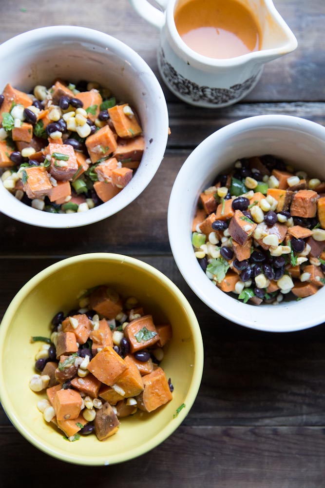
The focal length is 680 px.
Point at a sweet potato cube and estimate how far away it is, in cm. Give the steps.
Position in the image: (154, 391)
Edge pixels: (146, 411), (162, 370)
Size in the image = √((162 − 146)² + (411 − 370)²) = 44 px
True size ≈ 2.8 cm
Distance from the camera = focal length × true size ÷ size in the image = 680 × 2.8 ÷ 44 = 43.3 cm
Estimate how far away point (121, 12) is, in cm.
48.4
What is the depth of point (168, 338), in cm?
45.1
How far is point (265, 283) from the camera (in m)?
0.43
